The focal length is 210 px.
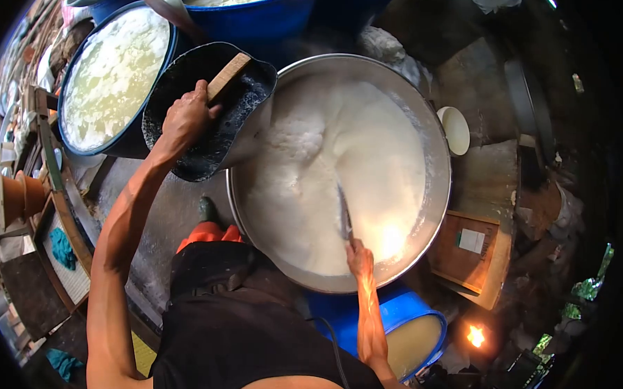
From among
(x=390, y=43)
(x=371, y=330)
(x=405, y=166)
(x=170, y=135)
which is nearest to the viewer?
(x=170, y=135)

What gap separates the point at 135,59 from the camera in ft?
1.178

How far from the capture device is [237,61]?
33.3 cm

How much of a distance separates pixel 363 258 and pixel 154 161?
0.571 metres

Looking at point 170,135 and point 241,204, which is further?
point 241,204

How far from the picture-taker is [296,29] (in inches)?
20.84

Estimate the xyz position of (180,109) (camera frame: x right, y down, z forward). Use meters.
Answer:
(-0.220, -0.146, 0.291)

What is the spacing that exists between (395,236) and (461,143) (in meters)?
0.819

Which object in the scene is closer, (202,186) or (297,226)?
(297,226)

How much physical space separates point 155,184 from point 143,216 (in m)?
0.056

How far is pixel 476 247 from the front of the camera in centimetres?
117.6

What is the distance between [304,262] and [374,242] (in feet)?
0.960

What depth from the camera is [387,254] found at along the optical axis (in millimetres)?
817

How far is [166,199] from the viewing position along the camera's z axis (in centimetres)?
121.1

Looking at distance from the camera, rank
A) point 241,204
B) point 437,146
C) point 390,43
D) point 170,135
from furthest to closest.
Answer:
point 390,43
point 437,146
point 241,204
point 170,135

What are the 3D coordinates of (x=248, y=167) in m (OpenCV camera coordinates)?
(-0.202, -0.087, 0.664)

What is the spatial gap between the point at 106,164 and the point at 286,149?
1.409 meters

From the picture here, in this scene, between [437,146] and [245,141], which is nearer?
[245,141]

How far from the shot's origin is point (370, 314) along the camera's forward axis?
19.17 inches

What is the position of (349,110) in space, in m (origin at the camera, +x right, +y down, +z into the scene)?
(0.147, -0.315, 0.747)

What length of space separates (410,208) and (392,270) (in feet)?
0.929

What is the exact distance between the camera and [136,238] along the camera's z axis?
0.808ft

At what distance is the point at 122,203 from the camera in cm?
22.4
